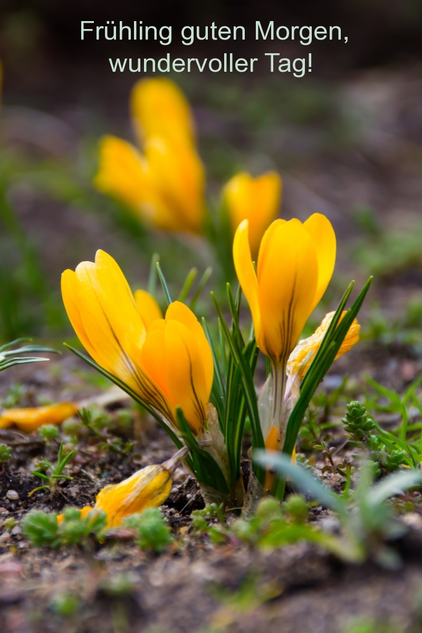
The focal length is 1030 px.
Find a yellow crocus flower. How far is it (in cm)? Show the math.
Location: (282, 300)
Edges: (267, 483), (294, 219)
Span in the image = √((294 − 267)² + (483 − 219)²) = 265 px
Actual span ≈ 7.6 cm
Distance = focal length × actual span ÷ span in the image = 1030 × 7.6 ÷ 265 = 29.5 cm
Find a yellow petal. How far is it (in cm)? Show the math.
Location: (286, 289)
Edges: (276, 363), (295, 219)
Span in the image = √((295 − 276)² + (363 − 219)²) = 145 px
Actual span ≈ 4.1 cm
Distance = focal length × actual span ÷ span in the image = 1030 × 4.1 ÷ 145 = 29.1 cm
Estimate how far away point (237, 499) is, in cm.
32.0
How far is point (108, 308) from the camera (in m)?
0.304
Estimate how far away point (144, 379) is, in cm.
30.6
